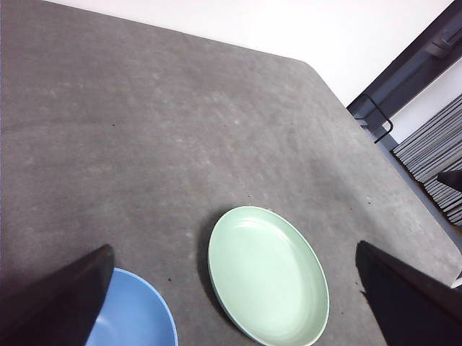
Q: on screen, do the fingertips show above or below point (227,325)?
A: Above.
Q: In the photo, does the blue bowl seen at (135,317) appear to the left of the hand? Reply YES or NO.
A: YES.
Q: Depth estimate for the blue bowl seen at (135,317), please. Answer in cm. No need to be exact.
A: 32 centimeters.
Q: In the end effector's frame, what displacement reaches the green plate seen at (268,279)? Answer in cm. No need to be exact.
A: Right 4 centimeters; down 23 centimeters; forward 27 centimeters.
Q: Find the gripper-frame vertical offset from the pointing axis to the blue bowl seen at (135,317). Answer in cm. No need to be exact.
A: Down 18 centimeters.
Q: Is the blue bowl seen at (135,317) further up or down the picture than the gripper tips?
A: Down.
